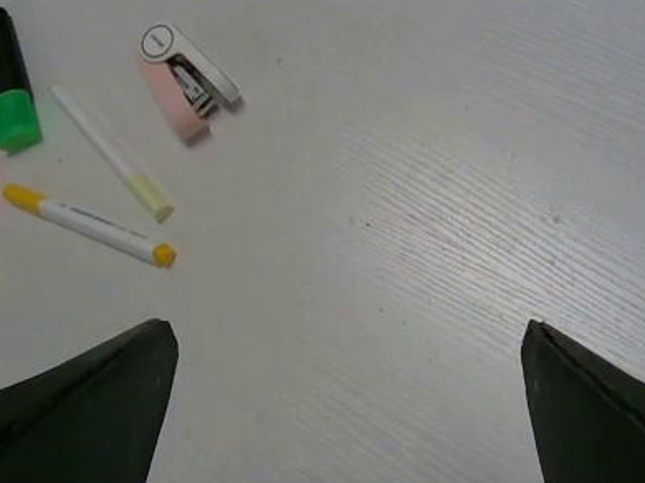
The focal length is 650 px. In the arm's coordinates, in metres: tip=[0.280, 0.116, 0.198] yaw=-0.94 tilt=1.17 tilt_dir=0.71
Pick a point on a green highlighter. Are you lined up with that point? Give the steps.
Green highlighter: pixel (9, 98)
Going straight down, the gripper lands at: (434, 396)
Gap right in the image: about -0.260 m
Gap up in the image: about 0.183 m
Image right, in the arm's axes = (cos(yaw), sin(yaw)) = (cos(-0.94), sin(-0.94)) = (0.590, -0.808)
Image up, in the arm's axes = (-sin(yaw), cos(yaw)) = (0.808, 0.590)
Move = gap right * image right + gap up * image up = -0.260 * (0.590, -0.808) + 0.183 * (0.808, 0.590) = (-0.006, 0.318) m
New position = tip + move = (0.280, 0.116) + (-0.006, 0.318) = (0.274, 0.434) m
Length of the move = sqrt((-0.006)^2 + 0.318^2) = 0.318 m
Lined up (within 0.02 m)? 0.318 >= 0.02, so no
